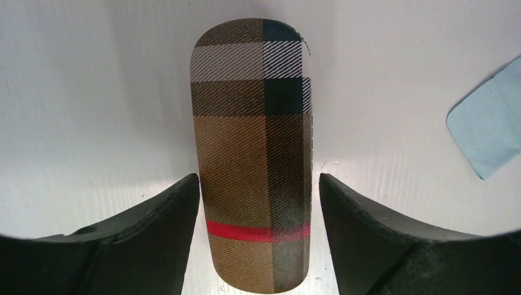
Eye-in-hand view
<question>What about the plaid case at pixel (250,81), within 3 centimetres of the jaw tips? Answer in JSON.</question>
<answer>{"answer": false}</answer>
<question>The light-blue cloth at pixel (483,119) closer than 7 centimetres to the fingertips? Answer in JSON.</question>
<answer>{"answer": false}</answer>
